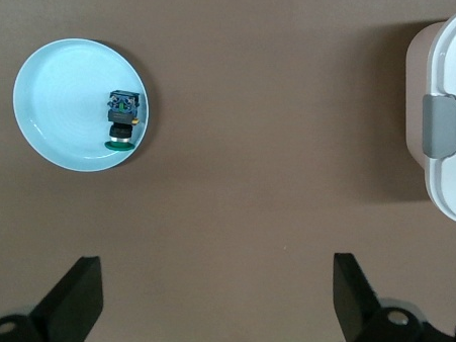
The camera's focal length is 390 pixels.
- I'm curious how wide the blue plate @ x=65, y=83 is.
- About 18.3 centimetres.
